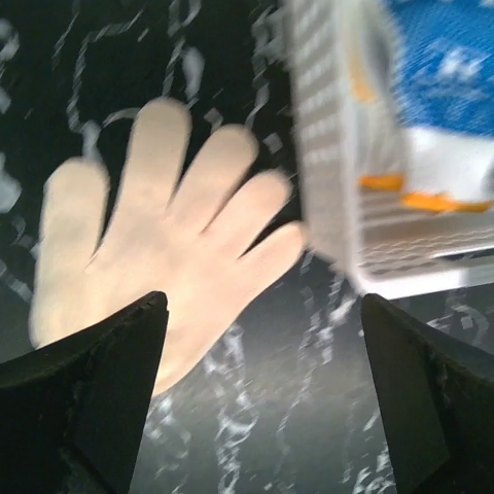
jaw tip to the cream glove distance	4.5 inches
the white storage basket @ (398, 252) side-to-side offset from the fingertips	right by 3.2 inches
